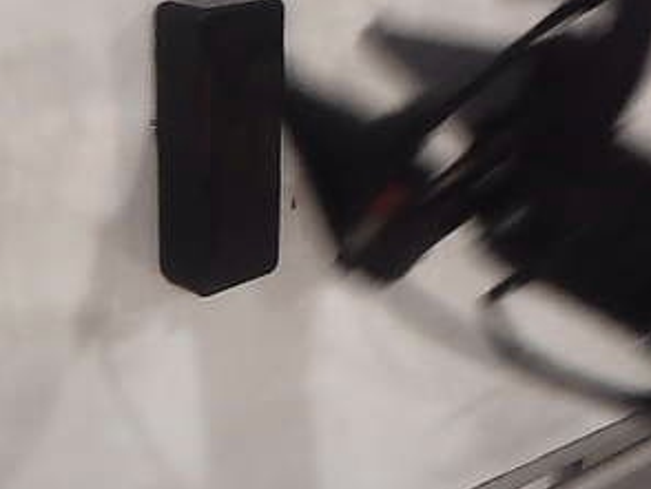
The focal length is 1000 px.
1. Out of the spot at pixel column 211, row 399 and the spot at pixel column 100, row 82, which is closer in? Tell me briefly.
the spot at pixel column 100, row 82
2. Any idea how far the spot at pixel column 344, row 23 is from the spot at pixel column 100, row 82 (cm)? Tell me briefly.
Roughly 14.1 cm.
3. Along the viewing direction, how far away is the spot at pixel column 344, row 23 (cm)? Tell me briefly.
48.5 cm.
4. Measure the spot at pixel column 563, row 186 to the spot at pixel column 74, row 408, straight line. (Unit: cm) Tell me briefly.
It's about 23.3 cm.
